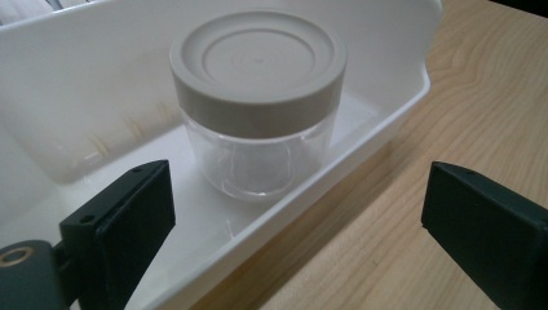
need distance the spot at (x=498, y=62) to the spot at (x=102, y=41)
Measure in cm. Return JSON.
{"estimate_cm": 34}
At which pixel can you see a white plastic tray, and how far away, in cm? Return JSON.
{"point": [388, 97], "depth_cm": 22}
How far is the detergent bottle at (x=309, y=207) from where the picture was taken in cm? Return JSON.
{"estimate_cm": null}
